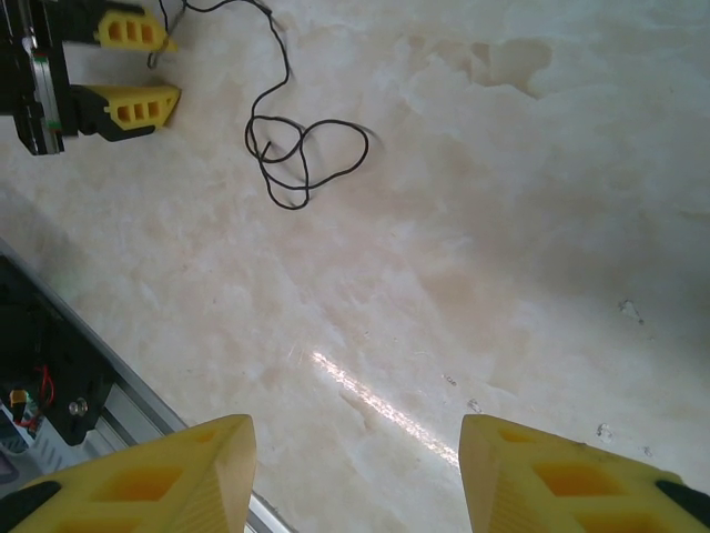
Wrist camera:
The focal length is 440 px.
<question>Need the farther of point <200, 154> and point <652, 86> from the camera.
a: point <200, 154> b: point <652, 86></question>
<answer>a</answer>
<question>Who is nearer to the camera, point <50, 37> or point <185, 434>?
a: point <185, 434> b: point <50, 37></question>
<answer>a</answer>
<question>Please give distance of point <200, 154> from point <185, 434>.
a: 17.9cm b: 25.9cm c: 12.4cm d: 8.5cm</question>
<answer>b</answer>
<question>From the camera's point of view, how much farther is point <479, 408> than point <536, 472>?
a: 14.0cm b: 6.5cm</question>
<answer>a</answer>
